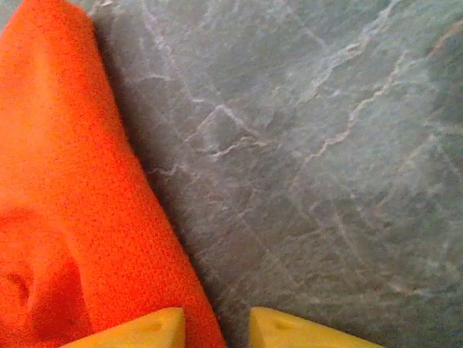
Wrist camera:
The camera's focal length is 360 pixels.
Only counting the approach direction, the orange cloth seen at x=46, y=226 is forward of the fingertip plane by 35 millimetres.
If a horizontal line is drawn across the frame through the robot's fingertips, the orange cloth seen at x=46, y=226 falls above it.
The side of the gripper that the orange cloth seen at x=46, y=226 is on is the left.
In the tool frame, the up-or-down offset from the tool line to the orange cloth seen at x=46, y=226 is 8 millimetres up.
